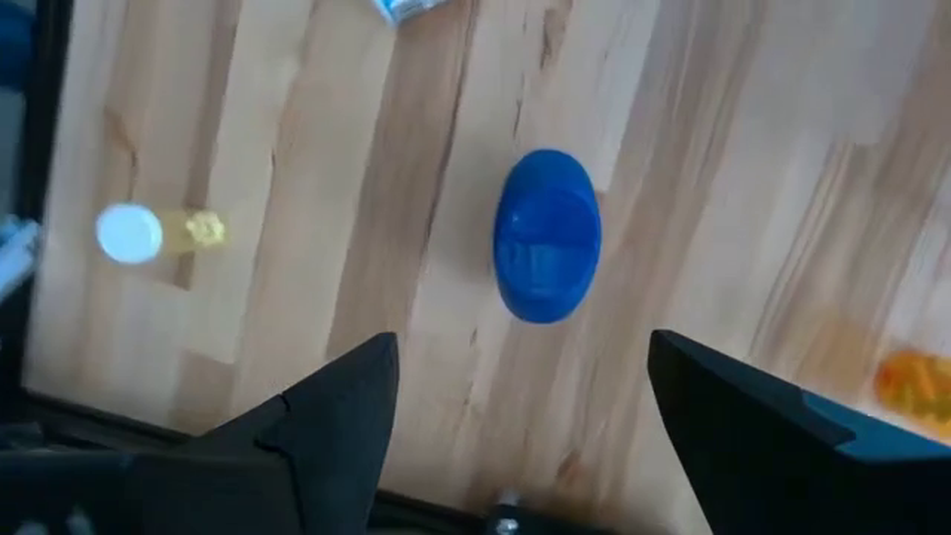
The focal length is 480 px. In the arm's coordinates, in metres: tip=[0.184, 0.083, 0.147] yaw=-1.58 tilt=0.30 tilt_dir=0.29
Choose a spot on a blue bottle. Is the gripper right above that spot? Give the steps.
Blue bottle: at (549, 235)
Spot straight below the gripper: (531, 302)
Offset right in the image: about 0.006 m
Offset up in the image: about 0.026 m
Image right, in the arm's axes = (cos(yaw), sin(yaw)) = (cos(-1.58), sin(-1.58)) = (-0.009, -1.000)
Image up, in the arm's axes = (-sin(yaw), cos(yaw)) = (1.000, -0.009)
Move = offset right * image right + offset up * image up = 0.006 * (-0.009, -1.000) + 0.026 * (1.000, -0.009) = (0.026, -0.006) m
Target = tip + move = (0.184, 0.083) + (0.026, -0.006) = (0.210, 0.077) m
Length of the move = sqrt(0.026^2 + (-0.006)^2) = 0.027 m
Lined up (within 0.02 m)? 0.027 >= 0.02, so no
